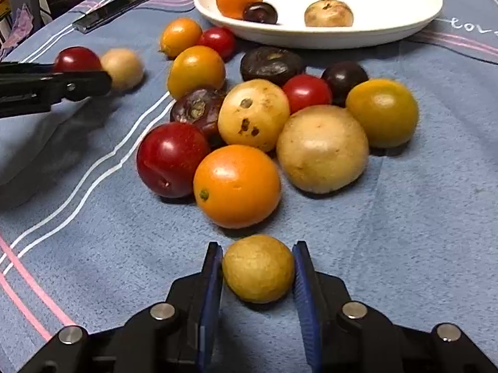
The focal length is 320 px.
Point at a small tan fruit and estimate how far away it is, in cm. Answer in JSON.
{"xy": [258, 268], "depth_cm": 10.4}
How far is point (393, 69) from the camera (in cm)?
20.6
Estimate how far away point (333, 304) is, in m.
0.08
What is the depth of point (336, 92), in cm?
18.6
